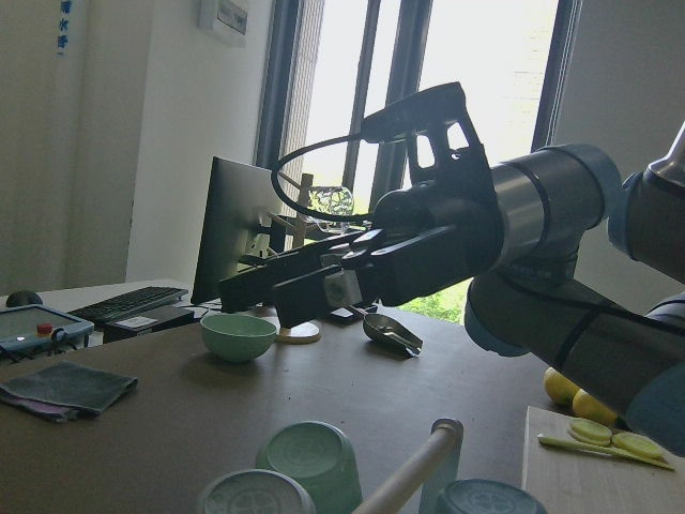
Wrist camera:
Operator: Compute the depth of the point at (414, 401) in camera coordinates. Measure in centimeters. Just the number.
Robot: 80.3
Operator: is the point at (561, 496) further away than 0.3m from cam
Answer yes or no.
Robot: Yes.
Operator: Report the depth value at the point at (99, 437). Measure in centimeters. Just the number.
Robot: 55.3
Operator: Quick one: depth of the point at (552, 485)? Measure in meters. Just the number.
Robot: 0.575
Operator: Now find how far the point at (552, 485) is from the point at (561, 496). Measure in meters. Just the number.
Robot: 0.022
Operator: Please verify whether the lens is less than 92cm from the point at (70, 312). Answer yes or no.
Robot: No.
